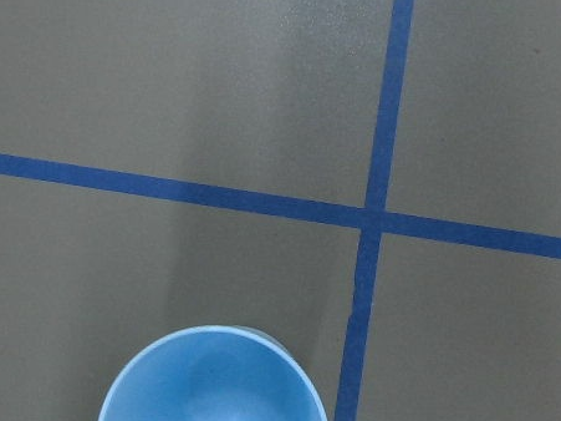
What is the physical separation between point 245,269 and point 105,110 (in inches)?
4.15

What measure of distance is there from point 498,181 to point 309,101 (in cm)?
9.8

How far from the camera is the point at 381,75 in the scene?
0.915 feet

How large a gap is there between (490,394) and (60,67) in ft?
0.852

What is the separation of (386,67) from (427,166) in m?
0.052

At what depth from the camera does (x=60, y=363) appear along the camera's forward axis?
0.275m

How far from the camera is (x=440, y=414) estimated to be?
0.267 m

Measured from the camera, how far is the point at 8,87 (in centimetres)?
28.5

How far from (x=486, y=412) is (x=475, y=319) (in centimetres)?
4.2

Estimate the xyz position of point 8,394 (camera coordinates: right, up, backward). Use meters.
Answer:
(-0.129, -0.087, -0.275)

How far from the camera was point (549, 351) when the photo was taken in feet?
0.878

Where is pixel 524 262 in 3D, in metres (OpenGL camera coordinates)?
(0.114, -0.024, -0.271)

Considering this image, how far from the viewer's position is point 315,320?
27.2 centimetres

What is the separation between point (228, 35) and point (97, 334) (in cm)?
15.9

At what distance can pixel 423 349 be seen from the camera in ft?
0.885

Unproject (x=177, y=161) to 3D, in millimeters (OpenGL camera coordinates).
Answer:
(-51, 24, -280)

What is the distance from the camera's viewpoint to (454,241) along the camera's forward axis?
10.73 inches

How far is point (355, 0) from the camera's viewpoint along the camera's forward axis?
0.282 m
